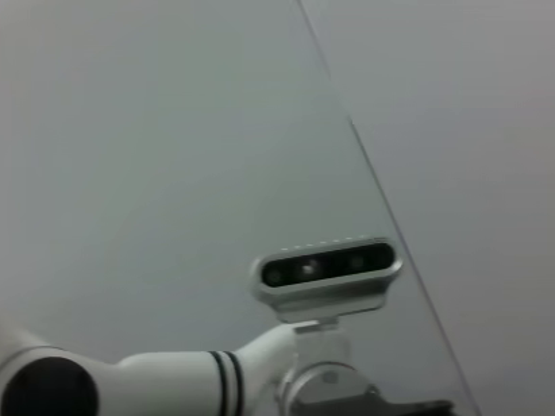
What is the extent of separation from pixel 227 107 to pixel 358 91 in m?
0.121

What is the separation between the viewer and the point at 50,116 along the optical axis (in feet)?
2.453

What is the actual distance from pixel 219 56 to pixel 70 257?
0.229 metres

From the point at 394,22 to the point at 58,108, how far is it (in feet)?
1.042

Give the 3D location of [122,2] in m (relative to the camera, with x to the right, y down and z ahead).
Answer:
(-0.142, -0.189, 0.755)

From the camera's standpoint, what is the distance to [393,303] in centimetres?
74.4

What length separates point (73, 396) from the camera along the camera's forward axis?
463mm

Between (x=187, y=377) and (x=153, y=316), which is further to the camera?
(x=153, y=316)

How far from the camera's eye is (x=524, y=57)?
2.501 feet

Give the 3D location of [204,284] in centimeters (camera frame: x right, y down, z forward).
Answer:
(-6.6, 7.0, 74.1)

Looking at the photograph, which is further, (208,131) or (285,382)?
(208,131)

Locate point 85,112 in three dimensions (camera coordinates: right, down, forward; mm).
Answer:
(-176, -87, 749)

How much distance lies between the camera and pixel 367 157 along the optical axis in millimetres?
752

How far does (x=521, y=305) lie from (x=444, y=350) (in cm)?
8.0

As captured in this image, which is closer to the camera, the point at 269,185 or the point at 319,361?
the point at 319,361

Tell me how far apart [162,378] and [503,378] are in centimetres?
36.5

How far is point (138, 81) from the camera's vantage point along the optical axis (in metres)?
0.751

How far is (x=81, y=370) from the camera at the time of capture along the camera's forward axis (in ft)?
1.538

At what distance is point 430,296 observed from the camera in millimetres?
745

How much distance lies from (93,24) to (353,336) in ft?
1.215

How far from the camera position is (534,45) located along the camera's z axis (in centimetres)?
76.3
